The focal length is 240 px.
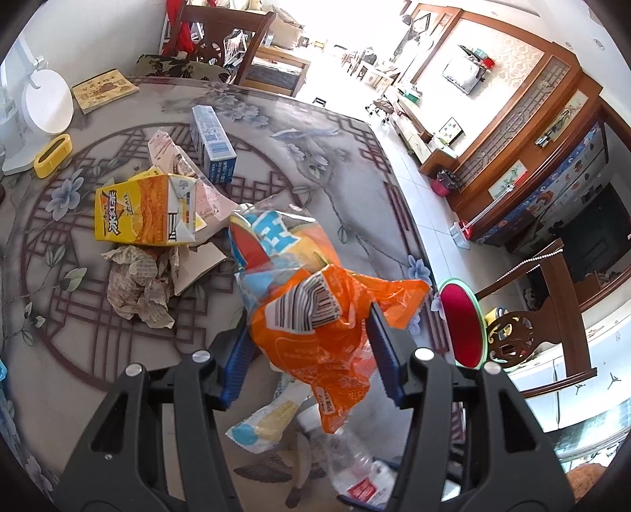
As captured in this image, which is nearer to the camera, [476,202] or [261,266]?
[261,266]

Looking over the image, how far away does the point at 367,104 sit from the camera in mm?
3085

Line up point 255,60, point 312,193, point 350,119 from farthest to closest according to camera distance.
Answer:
point 255,60 > point 350,119 > point 312,193

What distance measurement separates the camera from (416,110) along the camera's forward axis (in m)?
2.792

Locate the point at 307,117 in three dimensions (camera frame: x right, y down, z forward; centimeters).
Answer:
(-1.5, -31.6, 52.9)

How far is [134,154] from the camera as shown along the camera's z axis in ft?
0.934

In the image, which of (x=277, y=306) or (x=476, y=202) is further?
(x=476, y=202)

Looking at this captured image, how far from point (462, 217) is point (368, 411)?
2.557 metres

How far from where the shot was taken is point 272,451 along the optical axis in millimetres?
171

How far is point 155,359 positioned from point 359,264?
0.282 m

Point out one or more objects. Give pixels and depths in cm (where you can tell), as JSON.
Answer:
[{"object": "red stool", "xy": [462, 323], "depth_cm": 57.4}, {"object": "yellow holder", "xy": [53, 156]}, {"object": "white fan", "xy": [43, 102]}, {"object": "yellow drink carton", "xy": [146, 209], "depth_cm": 16.1}, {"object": "round patterned table", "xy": [335, 166], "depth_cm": 45.2}]

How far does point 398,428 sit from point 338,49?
572.4 cm

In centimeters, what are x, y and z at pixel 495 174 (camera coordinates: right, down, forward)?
(177.8, -71.6, 180.8)

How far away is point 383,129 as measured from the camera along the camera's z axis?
277.4cm

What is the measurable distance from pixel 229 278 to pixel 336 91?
347.2 cm

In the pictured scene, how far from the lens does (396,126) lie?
2932 millimetres

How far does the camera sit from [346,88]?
3.182 metres

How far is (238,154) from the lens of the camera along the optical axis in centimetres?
36.7
